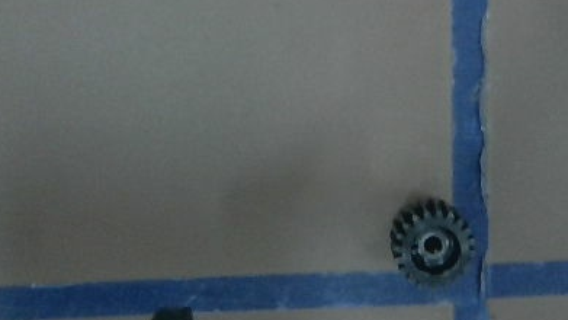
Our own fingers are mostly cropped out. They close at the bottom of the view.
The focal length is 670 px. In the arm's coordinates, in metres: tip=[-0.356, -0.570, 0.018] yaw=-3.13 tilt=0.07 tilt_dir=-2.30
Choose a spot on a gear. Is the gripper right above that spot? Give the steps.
Gear: pixel (430, 237)
Going straight down, the gripper lands at: (383, 276)
Gap right in the image ≈ 0.013 m
Gap up in the image ≈ 0.012 m
Image right, in the arm's axes = (cos(yaw), sin(yaw)) = (cos(-3.13), sin(-3.13)) = (-1.000, -0.012)
Image up, in the arm's axes = (-sin(yaw), cos(yaw)) = (0.012, -1.000)
Move = gap right · image right + gap up · image up = 0.013 · (-1.000, -0.012) + 0.012 · (0.012, -1.000) = (-0.013, -0.012) m
Target = tip + move = (-0.356, -0.570) + (-0.013, -0.012) = (-0.369, -0.582) m
Distance to move = √((-0.013)² + (-0.012)²) = 0.018 m
Lined up (within 0.02 m)? 0.018 < 0.02, so yes
